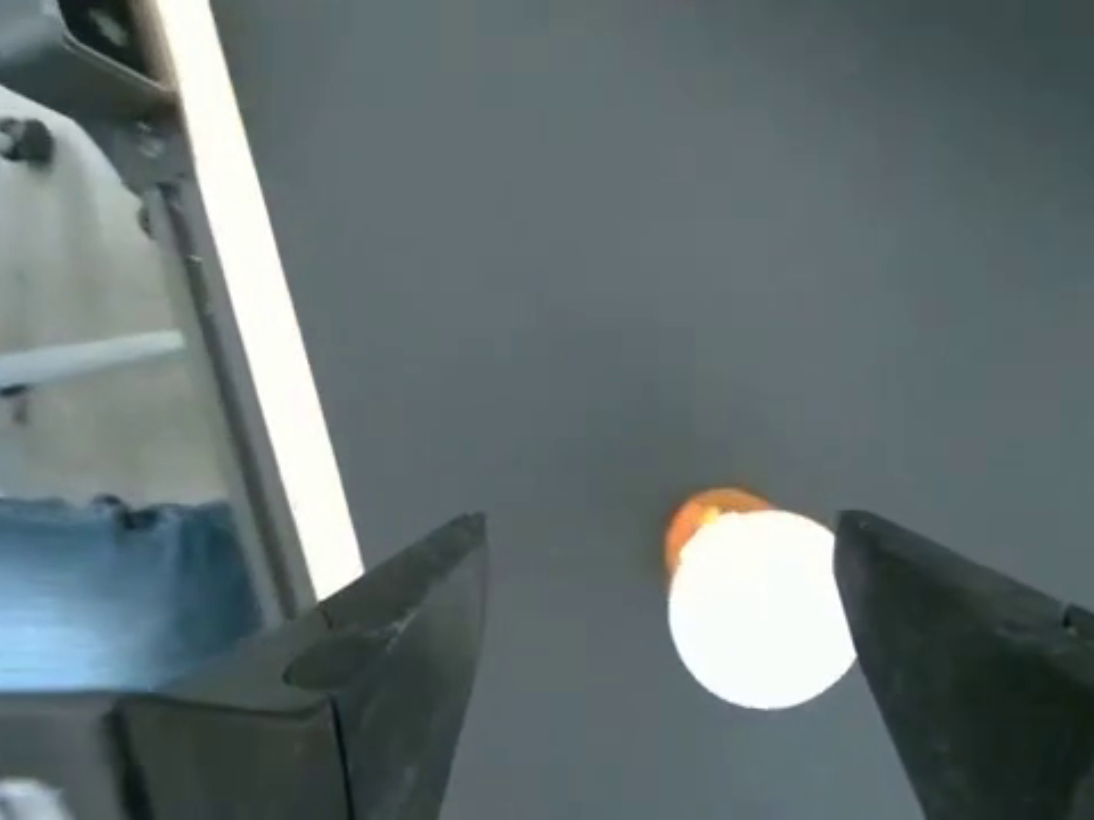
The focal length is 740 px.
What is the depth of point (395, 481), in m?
0.238
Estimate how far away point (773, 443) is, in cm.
23.6
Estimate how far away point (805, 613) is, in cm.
16.7
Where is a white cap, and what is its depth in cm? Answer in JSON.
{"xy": [755, 607], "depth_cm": 16.7}
